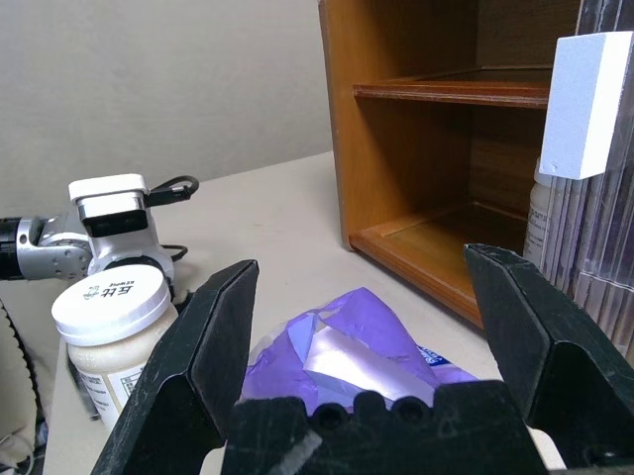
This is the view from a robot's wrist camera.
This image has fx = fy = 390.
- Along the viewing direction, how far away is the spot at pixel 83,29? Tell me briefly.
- Maybe 85.4 centimeters.
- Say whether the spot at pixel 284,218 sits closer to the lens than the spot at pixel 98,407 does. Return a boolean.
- False
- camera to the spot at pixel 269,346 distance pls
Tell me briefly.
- Roughly 19.3 centimeters.
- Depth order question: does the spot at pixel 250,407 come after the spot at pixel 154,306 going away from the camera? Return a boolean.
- False
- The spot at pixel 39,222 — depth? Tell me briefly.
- 33.5 centimeters, roughly.
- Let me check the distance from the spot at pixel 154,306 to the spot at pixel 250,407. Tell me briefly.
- 14.7 centimeters or so.
